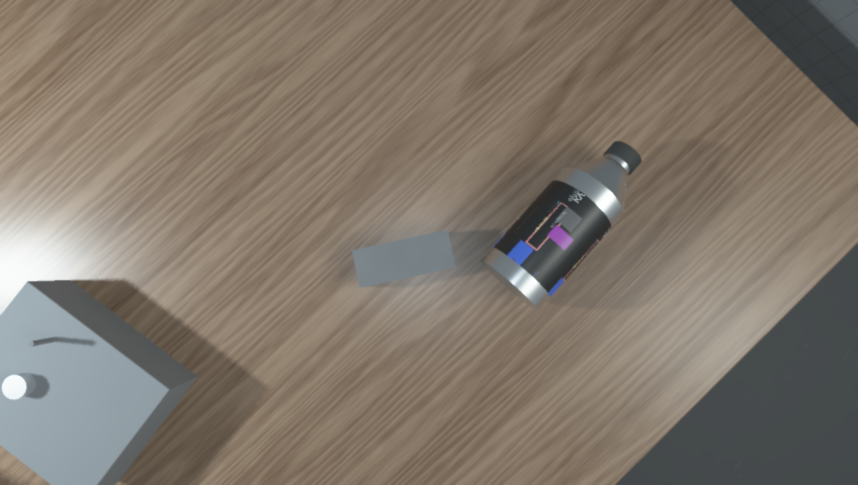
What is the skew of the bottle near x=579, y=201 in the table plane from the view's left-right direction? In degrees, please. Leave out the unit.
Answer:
48
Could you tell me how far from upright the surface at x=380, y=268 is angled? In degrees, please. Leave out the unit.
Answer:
90
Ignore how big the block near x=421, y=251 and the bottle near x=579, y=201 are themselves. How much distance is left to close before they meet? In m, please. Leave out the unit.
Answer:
0.023
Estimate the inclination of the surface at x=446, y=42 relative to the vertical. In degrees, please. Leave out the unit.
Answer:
90
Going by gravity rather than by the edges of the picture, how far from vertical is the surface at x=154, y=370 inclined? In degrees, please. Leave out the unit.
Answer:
1
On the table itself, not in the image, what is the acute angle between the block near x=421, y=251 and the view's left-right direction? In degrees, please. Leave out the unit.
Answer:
12
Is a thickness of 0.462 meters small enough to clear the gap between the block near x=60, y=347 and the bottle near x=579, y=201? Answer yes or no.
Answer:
no
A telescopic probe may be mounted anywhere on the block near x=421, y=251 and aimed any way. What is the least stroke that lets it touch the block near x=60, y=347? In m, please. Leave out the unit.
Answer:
0.175
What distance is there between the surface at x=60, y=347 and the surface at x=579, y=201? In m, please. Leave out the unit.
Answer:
0.446
